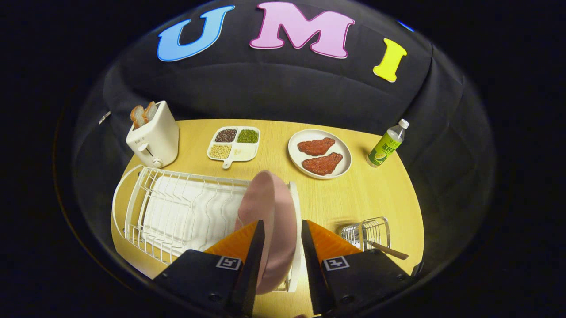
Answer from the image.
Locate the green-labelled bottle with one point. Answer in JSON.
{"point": [387, 143]}

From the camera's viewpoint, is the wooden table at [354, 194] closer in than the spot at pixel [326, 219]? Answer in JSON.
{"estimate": false}

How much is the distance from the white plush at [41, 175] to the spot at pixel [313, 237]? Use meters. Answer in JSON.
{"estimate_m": null}

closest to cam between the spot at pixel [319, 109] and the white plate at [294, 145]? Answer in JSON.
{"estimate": "white plate at [294, 145]"}

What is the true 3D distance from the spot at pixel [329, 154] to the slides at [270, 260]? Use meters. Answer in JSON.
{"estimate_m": null}

